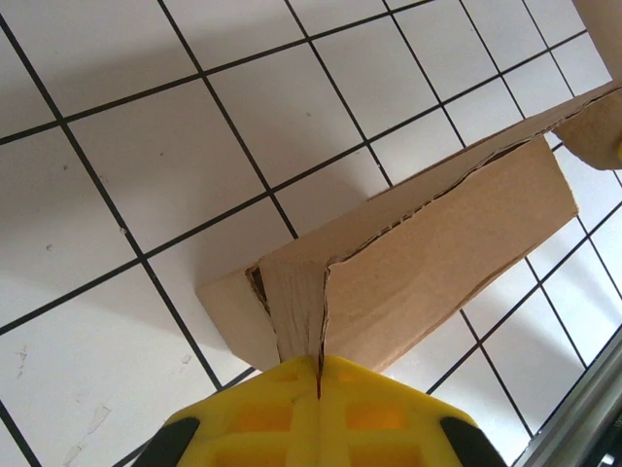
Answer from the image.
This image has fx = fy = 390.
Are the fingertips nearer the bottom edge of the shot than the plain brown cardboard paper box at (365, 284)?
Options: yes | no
yes
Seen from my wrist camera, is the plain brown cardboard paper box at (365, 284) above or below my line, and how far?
up 0.5 cm
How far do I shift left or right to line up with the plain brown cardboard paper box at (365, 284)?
right 1.6 cm
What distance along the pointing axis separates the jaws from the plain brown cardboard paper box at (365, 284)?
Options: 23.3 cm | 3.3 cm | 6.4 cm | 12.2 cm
3.3 cm
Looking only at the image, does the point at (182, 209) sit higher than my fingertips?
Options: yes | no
yes
